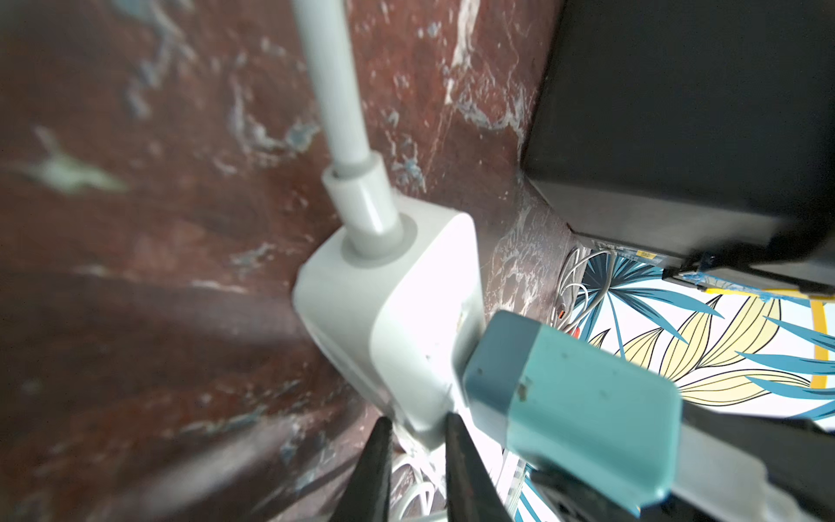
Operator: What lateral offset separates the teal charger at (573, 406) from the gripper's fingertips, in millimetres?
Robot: 37 millimetres to the right.
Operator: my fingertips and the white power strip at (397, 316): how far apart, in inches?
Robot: ~2.2 inches.
